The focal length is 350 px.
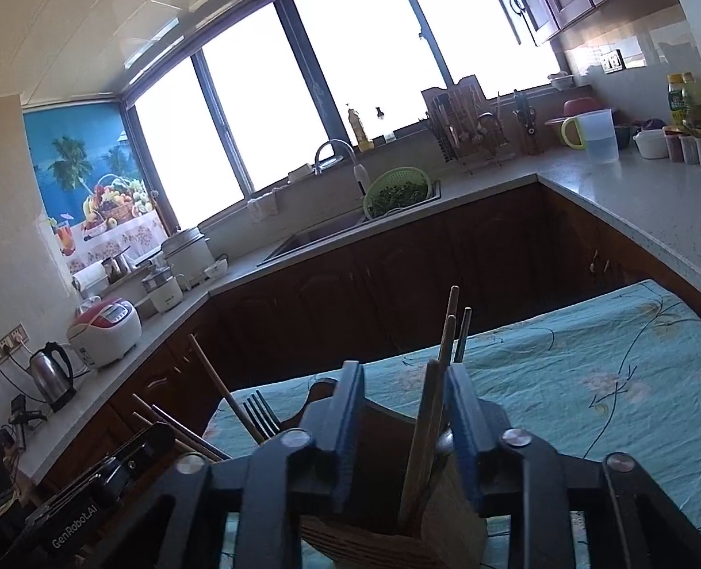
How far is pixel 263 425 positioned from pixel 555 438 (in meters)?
0.256

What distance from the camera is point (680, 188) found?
0.444m

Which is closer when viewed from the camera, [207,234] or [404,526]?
[404,526]

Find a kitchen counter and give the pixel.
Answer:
[680,214]

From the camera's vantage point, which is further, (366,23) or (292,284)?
(366,23)

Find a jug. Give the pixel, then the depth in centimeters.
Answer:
(597,134), 77.2 centimeters

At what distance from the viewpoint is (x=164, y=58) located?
174.2 cm

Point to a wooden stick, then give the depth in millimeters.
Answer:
[426, 438], 148 millimeters

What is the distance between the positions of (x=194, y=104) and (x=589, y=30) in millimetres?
2250

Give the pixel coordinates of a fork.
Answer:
[260, 412]

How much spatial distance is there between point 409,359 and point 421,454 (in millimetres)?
332

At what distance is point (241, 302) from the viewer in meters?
1.513

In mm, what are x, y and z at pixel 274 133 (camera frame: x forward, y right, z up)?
(1981, -482, 904)

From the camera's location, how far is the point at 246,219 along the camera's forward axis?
2.068 m

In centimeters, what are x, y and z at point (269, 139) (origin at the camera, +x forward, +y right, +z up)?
(199.9, -51.6, 87.5)

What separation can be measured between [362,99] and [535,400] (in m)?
1.895

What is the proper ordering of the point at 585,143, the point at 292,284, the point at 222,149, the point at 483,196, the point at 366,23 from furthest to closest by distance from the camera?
the point at 222,149 → the point at 366,23 → the point at 292,284 → the point at 483,196 → the point at 585,143

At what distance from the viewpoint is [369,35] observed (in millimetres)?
1640

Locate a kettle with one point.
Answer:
(49,368)

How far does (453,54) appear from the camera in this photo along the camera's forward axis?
160.5 centimetres

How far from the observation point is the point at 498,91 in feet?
5.172

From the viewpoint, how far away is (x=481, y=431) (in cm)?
7.8
